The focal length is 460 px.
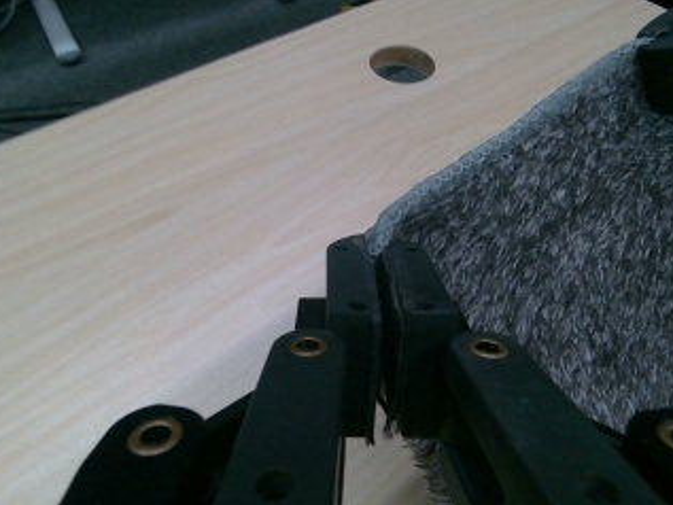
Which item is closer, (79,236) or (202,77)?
(79,236)

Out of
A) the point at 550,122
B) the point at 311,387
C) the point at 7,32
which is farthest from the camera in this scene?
the point at 7,32

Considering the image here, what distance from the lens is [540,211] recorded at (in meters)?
0.14

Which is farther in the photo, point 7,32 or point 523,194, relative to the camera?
point 7,32

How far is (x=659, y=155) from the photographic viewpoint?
5.81 inches

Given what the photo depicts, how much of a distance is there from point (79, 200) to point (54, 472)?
14.8 cm

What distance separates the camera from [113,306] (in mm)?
225

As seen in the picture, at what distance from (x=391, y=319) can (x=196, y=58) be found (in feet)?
5.02

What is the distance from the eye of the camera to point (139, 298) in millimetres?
229

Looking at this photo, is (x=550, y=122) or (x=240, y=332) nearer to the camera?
(x=550, y=122)

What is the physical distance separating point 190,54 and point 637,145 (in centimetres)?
151.8

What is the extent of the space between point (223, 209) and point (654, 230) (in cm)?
20.5

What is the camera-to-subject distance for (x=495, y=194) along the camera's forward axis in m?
0.12

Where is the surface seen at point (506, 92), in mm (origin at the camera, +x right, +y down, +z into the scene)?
(124, -117, 336)

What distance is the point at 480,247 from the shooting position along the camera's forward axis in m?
0.13

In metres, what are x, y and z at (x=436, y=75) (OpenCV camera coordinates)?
(0.075, -0.133, 0.345)

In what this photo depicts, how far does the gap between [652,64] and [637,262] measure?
69 mm

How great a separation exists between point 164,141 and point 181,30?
143.9 centimetres

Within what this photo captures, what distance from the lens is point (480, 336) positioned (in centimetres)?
7.6

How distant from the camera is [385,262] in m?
0.10

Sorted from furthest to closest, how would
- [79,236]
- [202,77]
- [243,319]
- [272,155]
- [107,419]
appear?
[202,77] → [272,155] → [79,236] → [243,319] → [107,419]

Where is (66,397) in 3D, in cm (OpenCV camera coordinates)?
(-11.9, 6.4, 20.0)

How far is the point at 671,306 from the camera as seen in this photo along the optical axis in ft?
0.58
